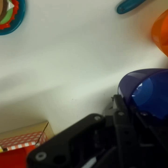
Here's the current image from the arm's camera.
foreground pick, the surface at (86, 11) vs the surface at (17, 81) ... the surface at (86, 11)
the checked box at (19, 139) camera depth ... 273 millimetres
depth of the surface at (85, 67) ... 306 millimetres
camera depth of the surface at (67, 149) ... 92 millimetres
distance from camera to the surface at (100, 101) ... 326 millimetres
